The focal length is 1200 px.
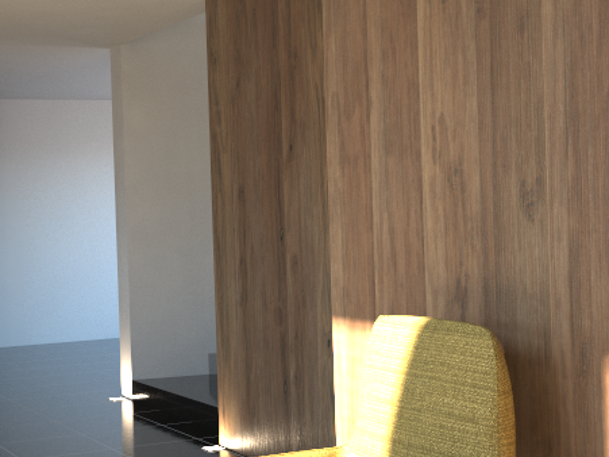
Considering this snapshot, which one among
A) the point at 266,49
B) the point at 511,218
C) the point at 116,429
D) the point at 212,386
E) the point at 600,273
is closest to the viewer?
the point at 600,273

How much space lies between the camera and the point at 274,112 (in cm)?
646

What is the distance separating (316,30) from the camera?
605cm

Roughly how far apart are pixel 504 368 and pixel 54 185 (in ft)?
34.0

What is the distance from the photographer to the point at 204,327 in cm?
923

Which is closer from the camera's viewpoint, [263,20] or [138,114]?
[263,20]

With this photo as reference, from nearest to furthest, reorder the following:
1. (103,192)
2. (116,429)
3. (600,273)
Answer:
1. (600,273)
2. (116,429)
3. (103,192)

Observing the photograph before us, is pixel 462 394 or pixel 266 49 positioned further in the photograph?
pixel 266 49

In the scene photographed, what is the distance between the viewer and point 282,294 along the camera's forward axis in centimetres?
646

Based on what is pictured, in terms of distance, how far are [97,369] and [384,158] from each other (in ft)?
23.6

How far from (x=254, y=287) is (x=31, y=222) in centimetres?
678

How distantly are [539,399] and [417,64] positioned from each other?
115 centimetres

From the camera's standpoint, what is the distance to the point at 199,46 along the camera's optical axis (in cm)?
919

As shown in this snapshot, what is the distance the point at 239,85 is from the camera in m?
6.81

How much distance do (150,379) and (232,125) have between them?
2.86m

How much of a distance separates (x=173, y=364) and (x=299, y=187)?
10.8 ft

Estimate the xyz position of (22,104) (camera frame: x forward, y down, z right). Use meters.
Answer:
(12.89, -1.35, -3.09)

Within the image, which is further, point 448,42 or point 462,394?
point 448,42

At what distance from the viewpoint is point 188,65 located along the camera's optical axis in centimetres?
917

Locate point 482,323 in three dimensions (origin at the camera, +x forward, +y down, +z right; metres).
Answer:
(3.68, 0.29, 0.53)

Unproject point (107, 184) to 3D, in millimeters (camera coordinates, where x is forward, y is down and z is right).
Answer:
(13385, -496, -2227)

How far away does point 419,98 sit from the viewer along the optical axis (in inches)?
154

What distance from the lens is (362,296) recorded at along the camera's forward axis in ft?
14.0
